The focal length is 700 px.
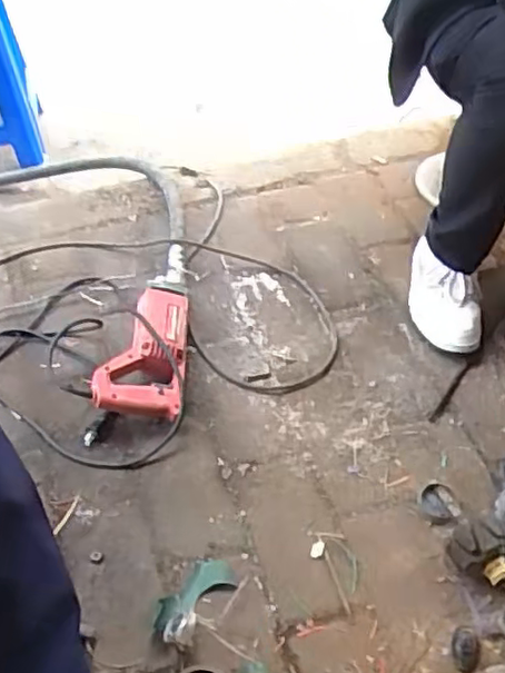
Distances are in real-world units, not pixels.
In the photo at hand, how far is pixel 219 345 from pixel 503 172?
52.6 cm

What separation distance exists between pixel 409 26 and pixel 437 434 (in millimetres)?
651

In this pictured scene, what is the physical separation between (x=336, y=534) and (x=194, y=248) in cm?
63.2

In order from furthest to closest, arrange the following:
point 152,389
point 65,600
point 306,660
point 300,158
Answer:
point 300,158
point 152,389
point 306,660
point 65,600

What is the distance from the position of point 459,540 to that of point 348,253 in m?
0.681

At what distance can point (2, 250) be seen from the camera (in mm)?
1483

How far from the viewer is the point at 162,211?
1550 mm

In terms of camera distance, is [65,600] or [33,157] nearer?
[65,600]

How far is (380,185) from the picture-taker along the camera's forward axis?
1606 millimetres

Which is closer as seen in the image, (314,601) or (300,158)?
(314,601)

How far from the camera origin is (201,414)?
3.693ft

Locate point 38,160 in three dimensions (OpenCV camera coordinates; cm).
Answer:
(-60.5, -49.6, 198.4)

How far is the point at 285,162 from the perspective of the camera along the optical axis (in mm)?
1692

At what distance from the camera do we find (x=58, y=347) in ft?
4.017

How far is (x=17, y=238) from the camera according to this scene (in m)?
1.516

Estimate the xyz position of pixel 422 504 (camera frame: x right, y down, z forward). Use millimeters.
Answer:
(245, 243, 1019)

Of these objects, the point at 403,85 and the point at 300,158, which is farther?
the point at 300,158

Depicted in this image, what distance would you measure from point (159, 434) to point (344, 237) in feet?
1.983

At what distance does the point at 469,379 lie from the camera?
3.924 ft

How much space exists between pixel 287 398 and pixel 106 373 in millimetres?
298

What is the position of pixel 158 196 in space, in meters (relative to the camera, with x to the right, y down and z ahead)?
(-0.207, -0.307, 1.552)

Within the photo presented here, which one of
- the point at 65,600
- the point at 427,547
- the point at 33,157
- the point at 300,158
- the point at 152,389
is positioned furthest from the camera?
the point at 33,157

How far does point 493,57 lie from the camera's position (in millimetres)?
946
